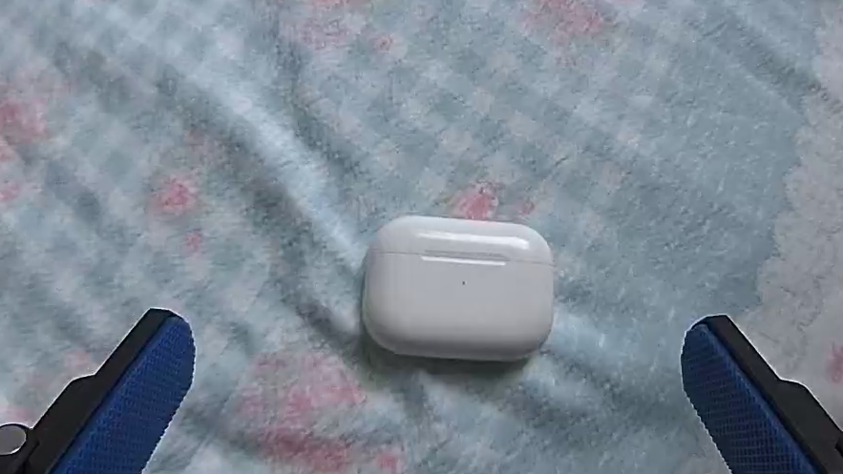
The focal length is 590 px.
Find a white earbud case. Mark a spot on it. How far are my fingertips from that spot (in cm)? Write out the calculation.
Where the fingertips would meet: at (438, 308), depth ~ 13.1 cm
White earbud case: at (457, 289), depth ~ 18.0 cm
Forward = object depth - fingertip depth = 18.0 - 13.1 = 4.9 cm
Right of the fingertips ~ 0.6 cm
Down from the fingertips ~ 0.7 cm
Total distance = sqrt(forward**2 + right**2 + down**2) = sqrt(4.9**2 + 0.6**2 + 0.7**2) = 5.0 cm
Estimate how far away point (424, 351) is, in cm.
17.6
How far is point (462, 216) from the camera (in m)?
0.199
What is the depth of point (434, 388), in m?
0.179
